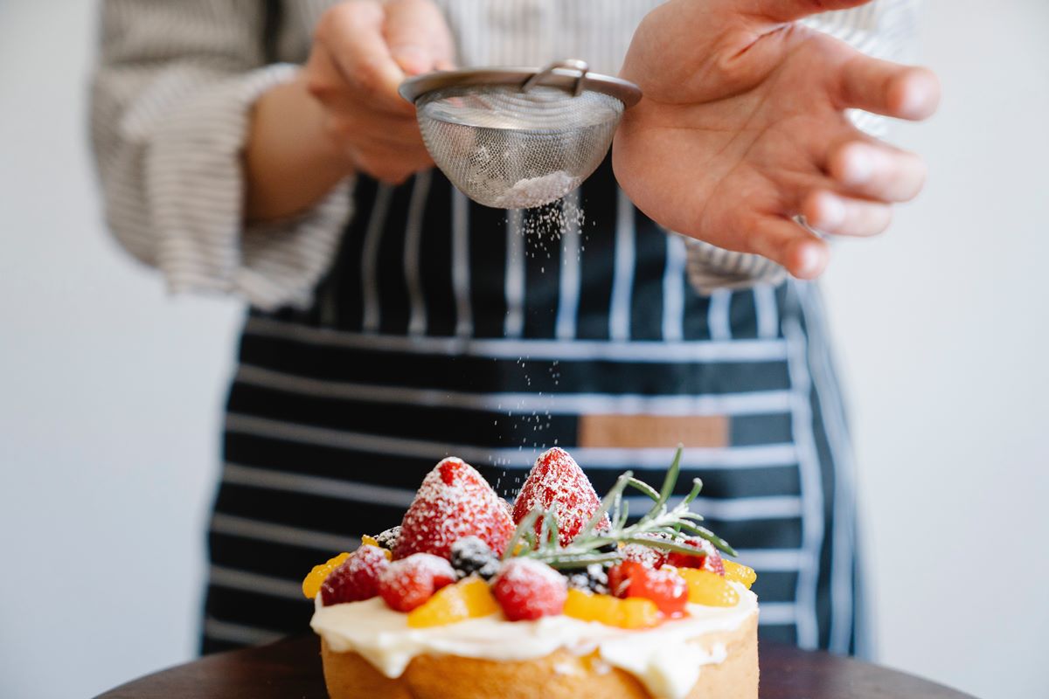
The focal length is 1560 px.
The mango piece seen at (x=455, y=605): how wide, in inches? 0.5 inches
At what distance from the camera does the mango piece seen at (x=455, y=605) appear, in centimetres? 51.9 centimetres
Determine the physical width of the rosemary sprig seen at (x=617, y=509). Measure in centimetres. 2.6 centimetres
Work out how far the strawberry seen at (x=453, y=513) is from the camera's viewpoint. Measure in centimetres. 55.5 centimetres
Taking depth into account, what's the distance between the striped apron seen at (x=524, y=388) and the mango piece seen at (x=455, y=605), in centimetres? 21.9 centimetres
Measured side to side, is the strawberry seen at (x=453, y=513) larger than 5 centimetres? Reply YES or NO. NO
